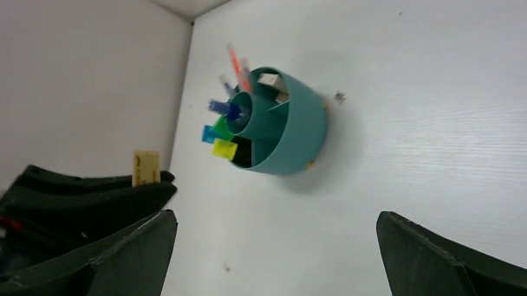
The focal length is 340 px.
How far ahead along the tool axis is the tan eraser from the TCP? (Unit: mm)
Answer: The tan eraser: 108 millimeters.
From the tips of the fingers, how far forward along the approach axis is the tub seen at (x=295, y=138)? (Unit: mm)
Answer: It's 241 millimeters.
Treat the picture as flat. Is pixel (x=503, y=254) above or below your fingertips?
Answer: In the picture, pixel (x=503, y=254) is below the fingertips.
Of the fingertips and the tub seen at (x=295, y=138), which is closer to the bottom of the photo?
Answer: The fingertips are closer to the bottom edge than the tub seen at (x=295, y=138).
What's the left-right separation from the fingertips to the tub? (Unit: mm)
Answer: Close to 25 millimeters to the right.
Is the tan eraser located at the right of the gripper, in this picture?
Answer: nope
